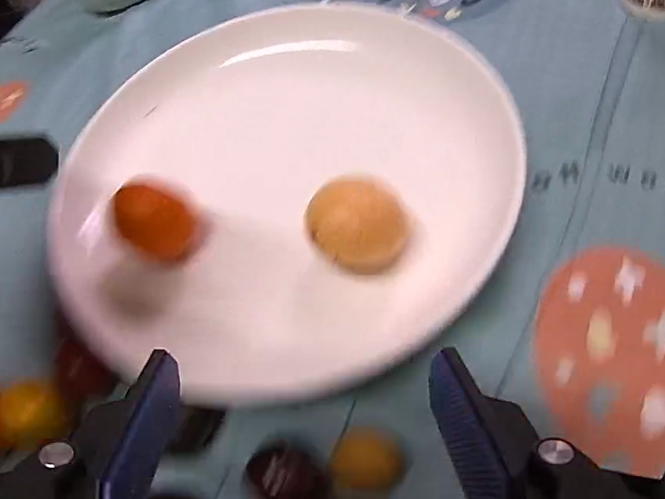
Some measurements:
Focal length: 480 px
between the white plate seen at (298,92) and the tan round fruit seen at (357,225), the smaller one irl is the tan round fruit.
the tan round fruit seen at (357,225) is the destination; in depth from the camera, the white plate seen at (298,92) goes closer
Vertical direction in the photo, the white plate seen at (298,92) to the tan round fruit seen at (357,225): down.
